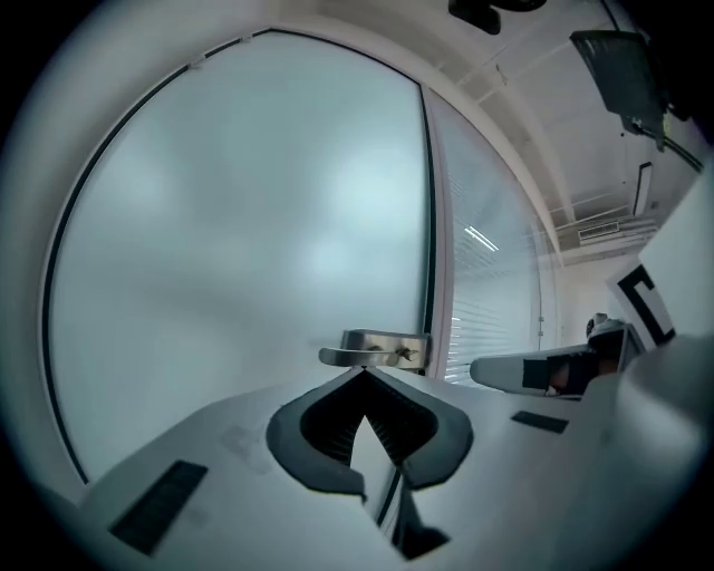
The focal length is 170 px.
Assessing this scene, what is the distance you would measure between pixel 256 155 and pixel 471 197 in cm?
64.5

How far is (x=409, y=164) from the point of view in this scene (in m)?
0.397

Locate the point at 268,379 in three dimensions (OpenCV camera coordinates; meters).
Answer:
(-0.137, 0.147, 0.217)

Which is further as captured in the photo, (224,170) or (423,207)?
(423,207)

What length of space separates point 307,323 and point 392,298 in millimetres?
167

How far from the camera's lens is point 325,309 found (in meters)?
0.269

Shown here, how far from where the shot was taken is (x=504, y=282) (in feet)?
1.747

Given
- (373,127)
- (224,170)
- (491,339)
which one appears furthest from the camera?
(491,339)

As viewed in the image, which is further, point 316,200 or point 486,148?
point 486,148

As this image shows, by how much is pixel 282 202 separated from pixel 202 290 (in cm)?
18.8

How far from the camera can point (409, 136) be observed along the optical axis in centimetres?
42.0

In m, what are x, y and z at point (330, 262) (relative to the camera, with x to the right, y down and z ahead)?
(-0.047, -0.035, 0.279)

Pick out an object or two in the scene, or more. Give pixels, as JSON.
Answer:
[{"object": "handle", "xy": [375, 352]}]

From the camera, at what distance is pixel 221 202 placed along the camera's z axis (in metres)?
0.210

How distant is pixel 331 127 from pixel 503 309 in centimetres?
78.9

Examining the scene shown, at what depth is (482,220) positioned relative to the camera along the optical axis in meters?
0.504

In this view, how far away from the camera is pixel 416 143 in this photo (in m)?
0.427

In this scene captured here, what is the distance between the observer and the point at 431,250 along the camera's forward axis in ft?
1.243
